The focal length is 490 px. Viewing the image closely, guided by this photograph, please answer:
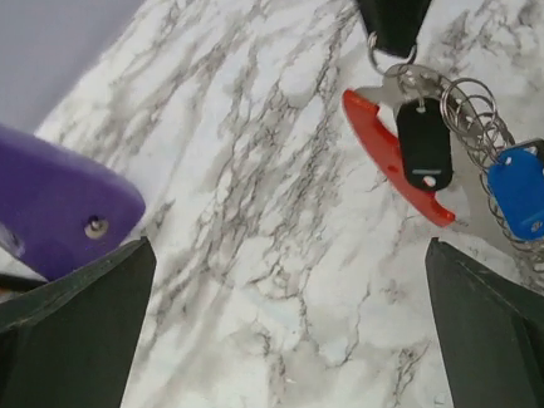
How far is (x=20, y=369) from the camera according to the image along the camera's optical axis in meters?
0.087

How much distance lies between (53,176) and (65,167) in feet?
0.040

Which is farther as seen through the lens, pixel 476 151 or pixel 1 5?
pixel 1 5

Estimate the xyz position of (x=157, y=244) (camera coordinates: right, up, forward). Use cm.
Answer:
(-10.0, -3.5, 44.5)

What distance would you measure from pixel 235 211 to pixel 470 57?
227 mm

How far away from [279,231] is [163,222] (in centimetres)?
12.6

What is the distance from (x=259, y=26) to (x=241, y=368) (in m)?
0.368

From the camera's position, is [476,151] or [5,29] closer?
[476,151]

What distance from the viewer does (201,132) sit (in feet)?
1.623

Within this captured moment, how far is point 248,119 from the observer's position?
470mm

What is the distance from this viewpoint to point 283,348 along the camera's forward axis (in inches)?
13.00

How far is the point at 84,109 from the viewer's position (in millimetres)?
643

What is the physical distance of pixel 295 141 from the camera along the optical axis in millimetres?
423

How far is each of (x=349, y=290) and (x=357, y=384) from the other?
0.198 ft

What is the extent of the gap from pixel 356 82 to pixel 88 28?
17.89 inches

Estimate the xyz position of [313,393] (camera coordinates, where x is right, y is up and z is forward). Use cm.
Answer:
(2.6, -11.7, 30.4)

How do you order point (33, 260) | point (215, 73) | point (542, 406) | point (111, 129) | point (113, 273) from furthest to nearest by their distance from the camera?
1. point (111, 129)
2. point (215, 73)
3. point (33, 260)
4. point (113, 273)
5. point (542, 406)

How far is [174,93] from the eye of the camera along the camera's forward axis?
0.558 m

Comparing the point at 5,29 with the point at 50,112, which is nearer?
the point at 5,29

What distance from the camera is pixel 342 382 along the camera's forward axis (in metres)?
0.299

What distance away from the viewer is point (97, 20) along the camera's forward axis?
706 mm

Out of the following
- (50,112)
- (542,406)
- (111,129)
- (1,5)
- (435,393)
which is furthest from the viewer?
(50,112)

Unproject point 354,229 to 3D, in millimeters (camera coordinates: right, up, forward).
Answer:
(59, -18, 348)
